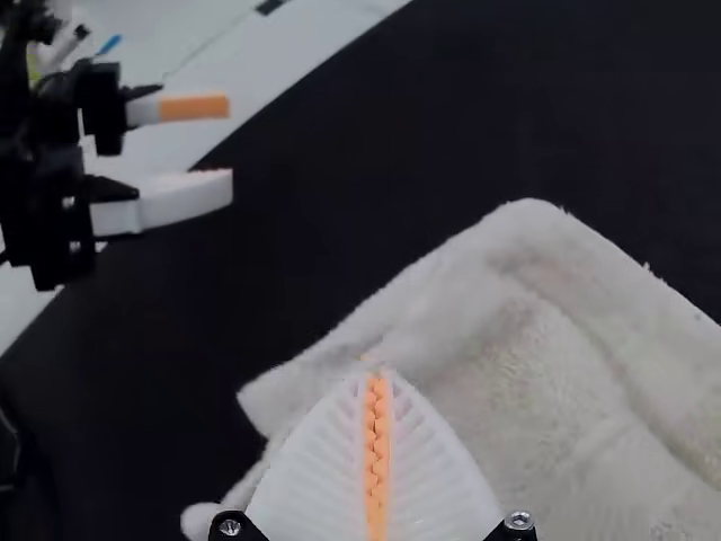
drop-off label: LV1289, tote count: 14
Which is farther away in this picture, the spot at pixel 658,73 or the spot at pixel 131,260?

spot at pixel 131,260

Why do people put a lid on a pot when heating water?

It traps heat and steam so the water boils faster.

What's the range from the camera to the spot at pixel 526,58 in cm? Just the number.

30.1

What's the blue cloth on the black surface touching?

The cloth is white rather than blue, and the gripper's fingertips at the bottom are over its edge.

farther from camera: the spot at pixel 522,415 than the spot at pixel 196,470?

no

From where the camera is, is the spot at pixel 185,316 the more distant one compared to the towel at 563,361?

yes

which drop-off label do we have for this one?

LV1289

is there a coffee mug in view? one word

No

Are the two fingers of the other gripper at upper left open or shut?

They're open, with a clear gap between them.

